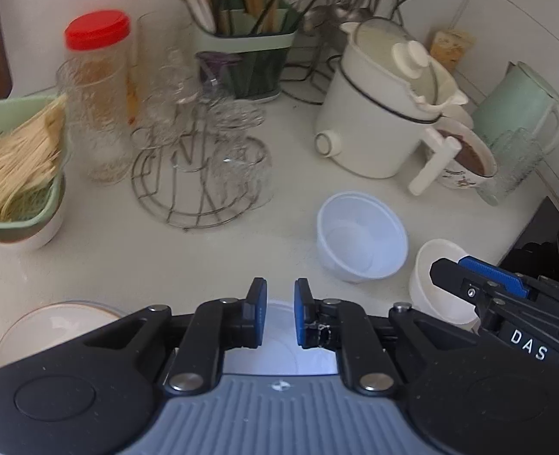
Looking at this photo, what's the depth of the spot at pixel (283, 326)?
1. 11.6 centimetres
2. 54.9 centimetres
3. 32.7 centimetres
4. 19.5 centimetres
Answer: 3
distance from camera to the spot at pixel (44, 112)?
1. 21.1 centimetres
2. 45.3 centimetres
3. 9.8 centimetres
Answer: 1
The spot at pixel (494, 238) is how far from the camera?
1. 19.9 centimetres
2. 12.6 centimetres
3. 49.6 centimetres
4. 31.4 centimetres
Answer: 3
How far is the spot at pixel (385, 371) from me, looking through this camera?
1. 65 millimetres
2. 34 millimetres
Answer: 1
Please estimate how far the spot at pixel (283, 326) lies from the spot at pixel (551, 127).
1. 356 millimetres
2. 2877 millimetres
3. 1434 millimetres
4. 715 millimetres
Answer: 4
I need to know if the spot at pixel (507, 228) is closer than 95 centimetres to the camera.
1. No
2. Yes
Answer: 2
